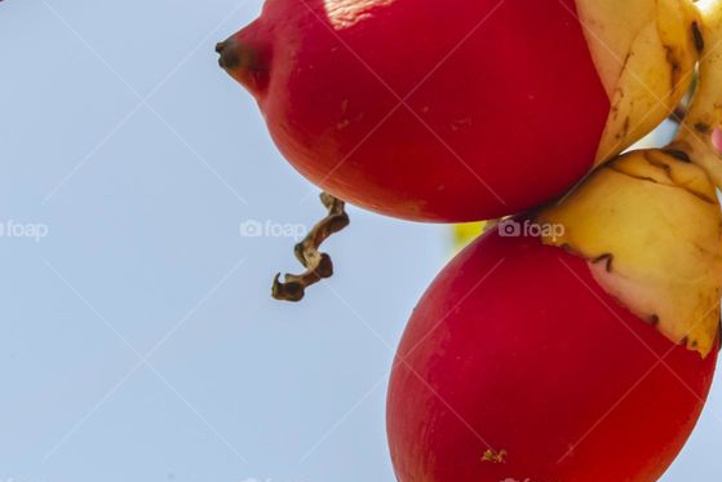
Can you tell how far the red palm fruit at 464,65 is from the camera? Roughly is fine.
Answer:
That's 181mm.
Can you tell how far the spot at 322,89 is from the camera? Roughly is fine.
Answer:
That's 182mm.
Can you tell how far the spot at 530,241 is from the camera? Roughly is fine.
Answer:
That's 189mm.
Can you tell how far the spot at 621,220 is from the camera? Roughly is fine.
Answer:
That's 188mm.
